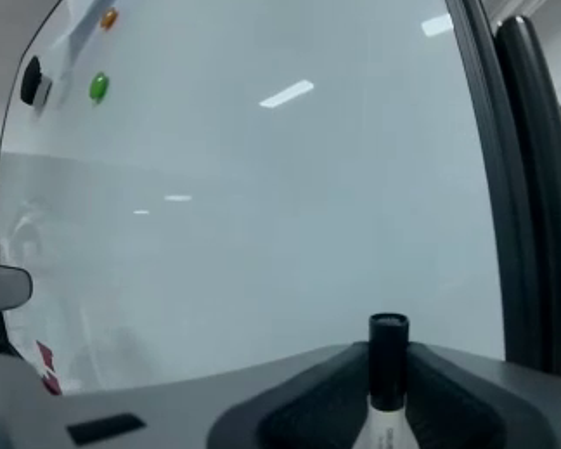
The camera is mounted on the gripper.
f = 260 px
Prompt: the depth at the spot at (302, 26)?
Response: 0.146 metres

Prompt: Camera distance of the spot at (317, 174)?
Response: 0.138 metres

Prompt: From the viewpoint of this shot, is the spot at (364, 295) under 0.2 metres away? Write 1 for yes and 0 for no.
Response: 1

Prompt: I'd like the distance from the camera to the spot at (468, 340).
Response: 0.098 metres

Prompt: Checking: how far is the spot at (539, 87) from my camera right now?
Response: 0.067 metres

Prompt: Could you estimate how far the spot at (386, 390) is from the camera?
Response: 0.093 metres

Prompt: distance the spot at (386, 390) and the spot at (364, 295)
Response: 0.050 metres

